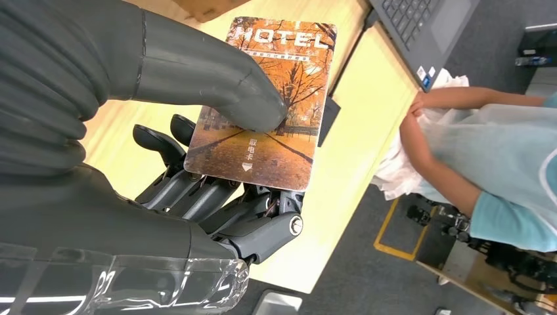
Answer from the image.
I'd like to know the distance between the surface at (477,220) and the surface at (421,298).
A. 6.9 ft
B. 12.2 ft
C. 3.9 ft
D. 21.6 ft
A
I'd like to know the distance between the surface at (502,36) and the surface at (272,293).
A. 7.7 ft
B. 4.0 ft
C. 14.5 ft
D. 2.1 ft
A
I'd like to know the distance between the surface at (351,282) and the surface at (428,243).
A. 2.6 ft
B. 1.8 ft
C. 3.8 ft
A
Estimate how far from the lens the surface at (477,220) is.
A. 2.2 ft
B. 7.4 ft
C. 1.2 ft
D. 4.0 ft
A
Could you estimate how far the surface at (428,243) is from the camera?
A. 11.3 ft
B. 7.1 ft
B
